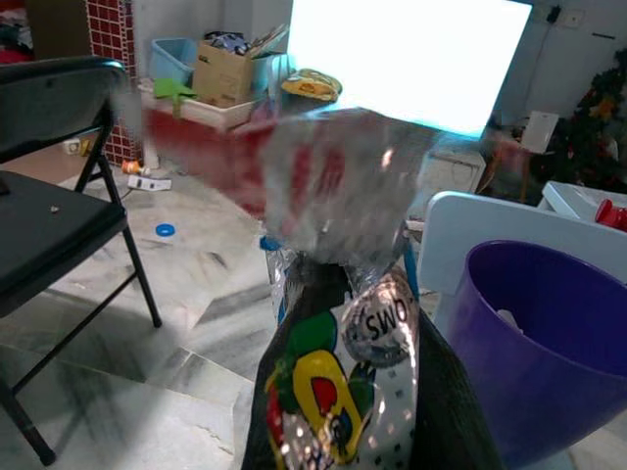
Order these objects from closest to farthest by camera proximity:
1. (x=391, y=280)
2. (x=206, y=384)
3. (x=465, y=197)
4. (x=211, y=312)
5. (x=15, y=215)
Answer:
(x=391, y=280), (x=465, y=197), (x=15, y=215), (x=206, y=384), (x=211, y=312)

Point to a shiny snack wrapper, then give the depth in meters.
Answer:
(349, 362), 0.057 meters

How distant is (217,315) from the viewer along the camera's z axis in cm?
124.3

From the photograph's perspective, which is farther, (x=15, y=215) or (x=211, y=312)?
(x=211, y=312)

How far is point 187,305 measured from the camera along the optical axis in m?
1.264

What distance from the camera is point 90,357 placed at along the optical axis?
1038 millimetres

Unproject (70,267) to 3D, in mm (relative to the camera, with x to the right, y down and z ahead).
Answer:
(-510, 75, 822)

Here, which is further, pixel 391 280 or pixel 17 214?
pixel 17 214

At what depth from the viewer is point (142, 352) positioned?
3.552 feet

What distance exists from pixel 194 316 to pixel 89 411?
375 mm

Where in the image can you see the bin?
[543,343]

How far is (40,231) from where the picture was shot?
0.829 metres

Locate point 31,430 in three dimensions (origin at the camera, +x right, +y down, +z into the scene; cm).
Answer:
(-55.8, 39.2, 78.2)

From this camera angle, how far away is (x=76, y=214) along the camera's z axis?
35.11 inches

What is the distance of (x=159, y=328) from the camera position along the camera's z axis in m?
1.164

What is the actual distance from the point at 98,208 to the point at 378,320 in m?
1.017

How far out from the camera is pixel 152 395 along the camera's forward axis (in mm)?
977

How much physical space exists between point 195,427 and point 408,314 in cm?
101.7
